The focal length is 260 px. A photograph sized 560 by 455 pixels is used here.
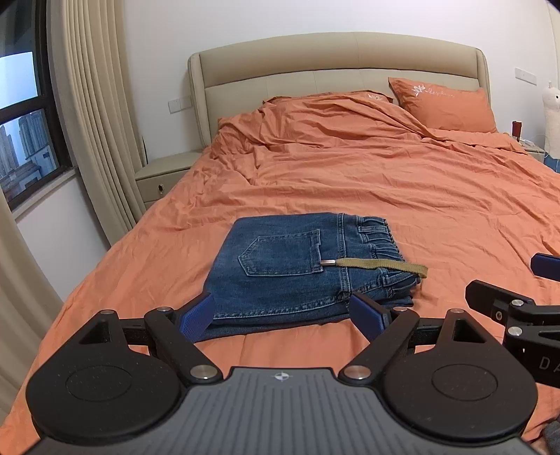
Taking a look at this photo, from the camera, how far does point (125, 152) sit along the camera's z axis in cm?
124.8

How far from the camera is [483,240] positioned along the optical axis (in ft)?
1.420

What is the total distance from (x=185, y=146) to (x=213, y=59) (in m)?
0.607

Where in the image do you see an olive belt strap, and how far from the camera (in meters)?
[380,265], 0.365 meters

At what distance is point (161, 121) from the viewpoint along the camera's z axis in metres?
1.511

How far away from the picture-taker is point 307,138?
104.2cm

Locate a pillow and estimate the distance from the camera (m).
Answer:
(445,102), 1.085 m

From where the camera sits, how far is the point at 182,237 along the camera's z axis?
0.557m

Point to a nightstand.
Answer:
(165,175)

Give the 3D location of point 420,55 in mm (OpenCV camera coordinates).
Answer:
(854, -1079, 1160)

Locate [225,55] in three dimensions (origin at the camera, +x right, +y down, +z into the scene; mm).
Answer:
(-314, -1015, 1232)

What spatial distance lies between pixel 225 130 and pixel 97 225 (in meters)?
0.874

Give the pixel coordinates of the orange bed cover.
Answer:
(403, 182)

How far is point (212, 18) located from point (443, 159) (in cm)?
148.1

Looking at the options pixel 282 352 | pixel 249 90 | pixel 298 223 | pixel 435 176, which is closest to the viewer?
pixel 282 352

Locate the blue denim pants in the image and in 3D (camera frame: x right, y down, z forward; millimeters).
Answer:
(294, 270), at (20, 55, 384)

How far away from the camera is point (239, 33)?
121.4 centimetres

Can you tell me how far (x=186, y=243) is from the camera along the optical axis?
535 millimetres

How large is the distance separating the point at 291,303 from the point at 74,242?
48.73 inches

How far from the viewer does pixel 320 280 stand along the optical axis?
357 mm

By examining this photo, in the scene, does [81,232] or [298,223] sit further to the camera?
[81,232]

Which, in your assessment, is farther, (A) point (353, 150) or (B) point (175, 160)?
(B) point (175, 160)
